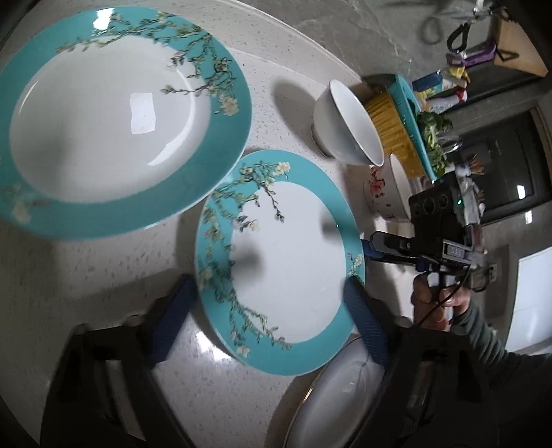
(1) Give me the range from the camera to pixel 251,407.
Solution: Pixel 251,407 sits about 13.7cm away.
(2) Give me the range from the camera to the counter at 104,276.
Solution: The counter at 104,276 sits about 10.2cm away.
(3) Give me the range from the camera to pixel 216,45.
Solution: Pixel 216,45 sits about 15.1cm away.
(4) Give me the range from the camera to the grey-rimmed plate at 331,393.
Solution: The grey-rimmed plate at 331,393 sits about 18.5cm away.
